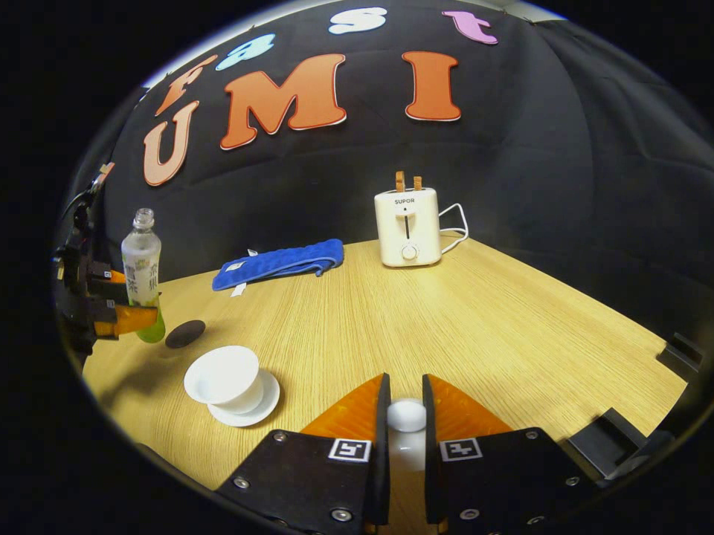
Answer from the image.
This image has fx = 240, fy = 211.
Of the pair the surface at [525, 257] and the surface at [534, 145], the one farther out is the surface at [525, 257].
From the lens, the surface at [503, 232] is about thirty-two inches away.
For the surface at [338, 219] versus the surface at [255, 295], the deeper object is the surface at [338, 219].
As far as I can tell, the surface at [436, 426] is three inches from the camera.
